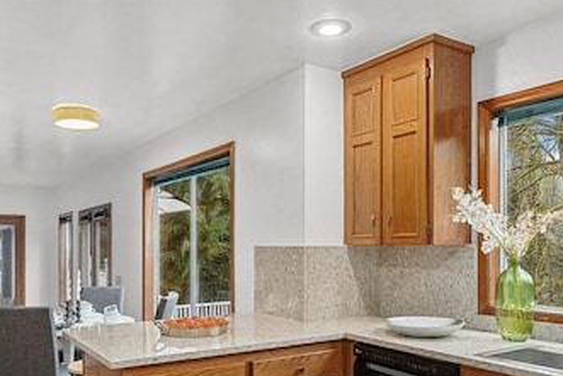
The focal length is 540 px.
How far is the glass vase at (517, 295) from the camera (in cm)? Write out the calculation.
Opposite edges: (514, 258), (514, 341)
Actual size: about 37.6 cm
Apparent size = 341 - 258 = 83 px
Distance from the camera = focal length * actual size / apparent size = 540 * 37.6 / 83 = 244.6 cm
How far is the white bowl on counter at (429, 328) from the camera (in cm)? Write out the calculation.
Opposite edges: (385, 325), (463, 325)
Actual size: about 38.1 cm
Apparent size = 463 - 385 = 78 px
Distance from the camera = focal length * actual size / apparent size = 540 * 38.1 / 78 = 263.8 cm
